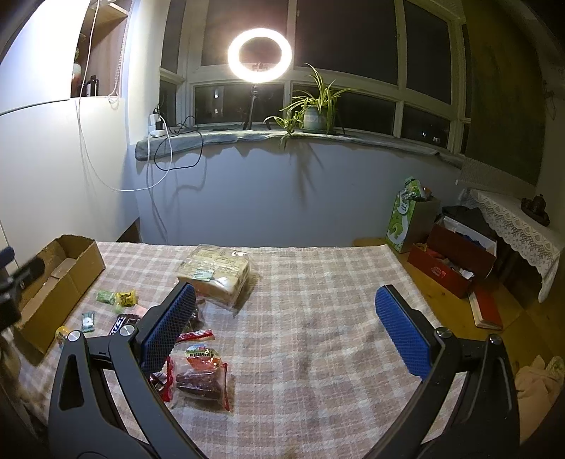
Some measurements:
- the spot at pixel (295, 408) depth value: 6.5 in.
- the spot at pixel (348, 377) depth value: 7.8 in.
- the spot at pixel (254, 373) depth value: 8.1 in.
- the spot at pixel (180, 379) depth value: 6.3 in.
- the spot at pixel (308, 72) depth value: 48.2 in.
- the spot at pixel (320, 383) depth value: 7.6 in.
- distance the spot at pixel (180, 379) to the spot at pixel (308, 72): 63.5 in.
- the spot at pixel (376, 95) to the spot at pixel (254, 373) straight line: 68.9 in.
